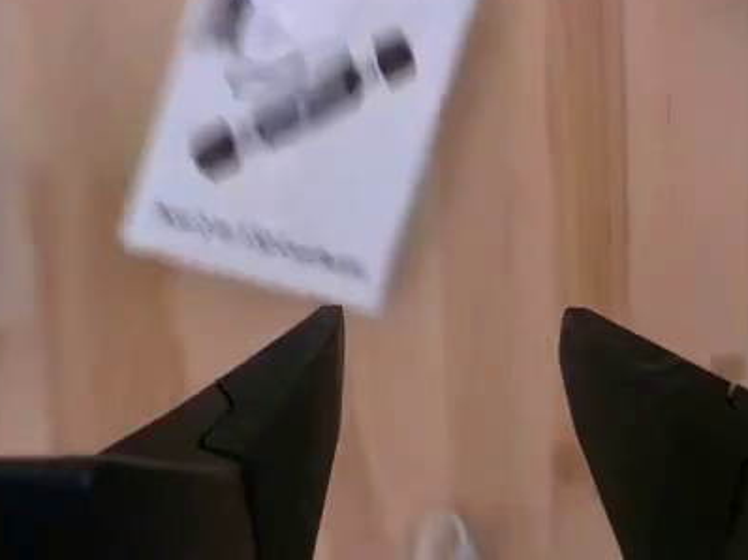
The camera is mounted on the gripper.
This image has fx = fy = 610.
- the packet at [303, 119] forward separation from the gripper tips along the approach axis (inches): 4
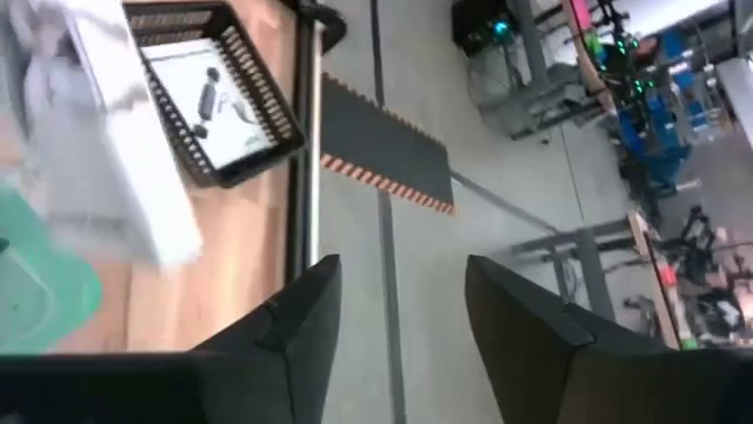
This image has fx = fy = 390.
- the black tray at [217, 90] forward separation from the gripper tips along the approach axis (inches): 11
